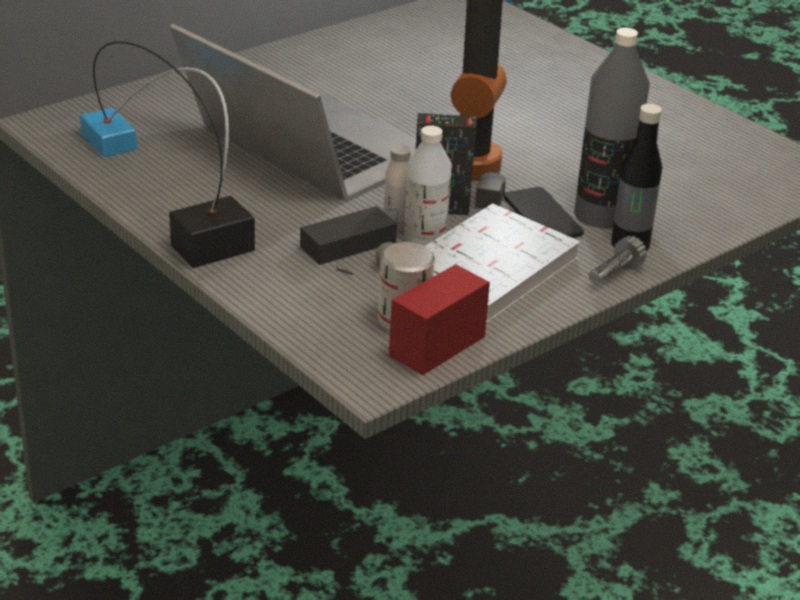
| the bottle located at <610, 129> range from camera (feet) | 7.4 |
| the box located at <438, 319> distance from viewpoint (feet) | 6.5 |
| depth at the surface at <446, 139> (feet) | 7.5 |
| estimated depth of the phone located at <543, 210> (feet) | 7.8 |
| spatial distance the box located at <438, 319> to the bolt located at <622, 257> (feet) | 1.2 |
